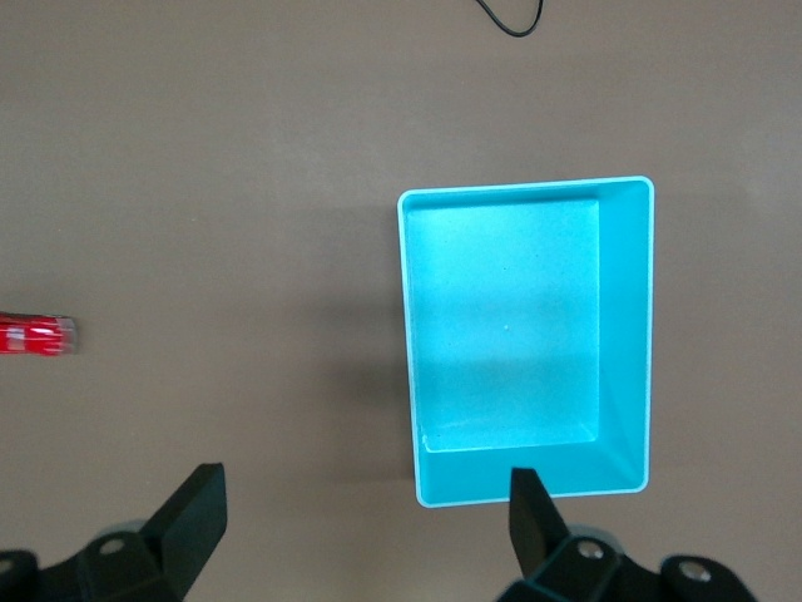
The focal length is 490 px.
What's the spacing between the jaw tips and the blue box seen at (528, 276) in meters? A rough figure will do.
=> 0.43 m, roughly.
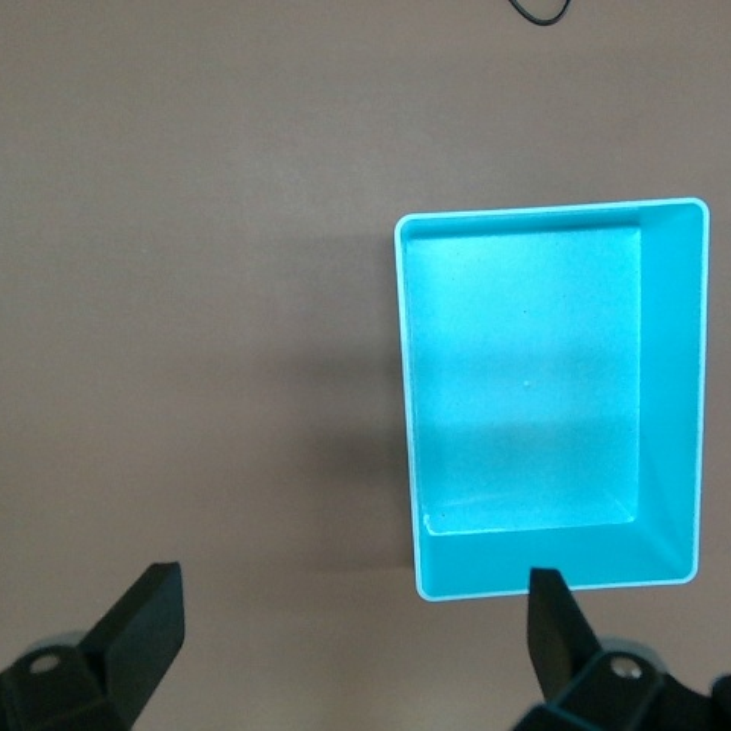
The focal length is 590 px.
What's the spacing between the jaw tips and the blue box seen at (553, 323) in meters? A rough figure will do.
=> 0.43 m, roughly.
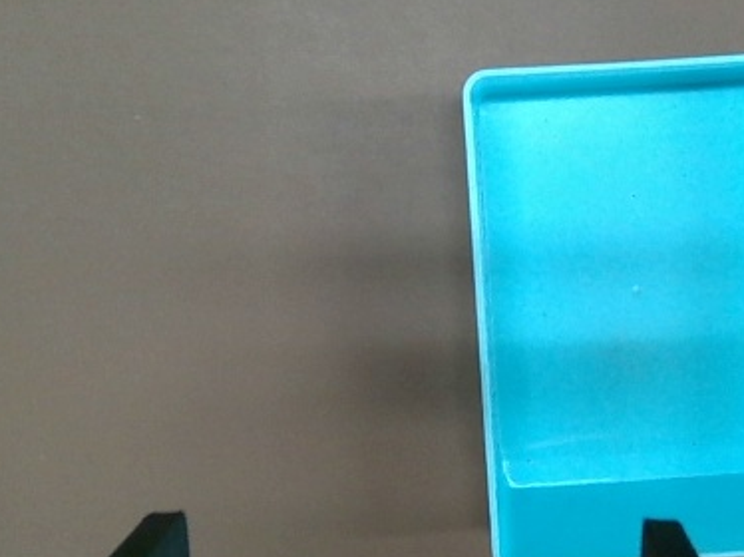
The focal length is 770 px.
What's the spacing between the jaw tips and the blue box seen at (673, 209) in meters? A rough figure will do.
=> 0.43 m, roughly.
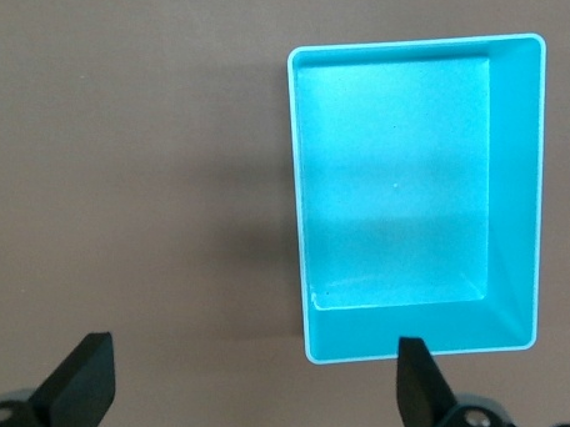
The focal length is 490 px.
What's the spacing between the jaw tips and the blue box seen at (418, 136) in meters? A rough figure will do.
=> 0.44 m, roughly.
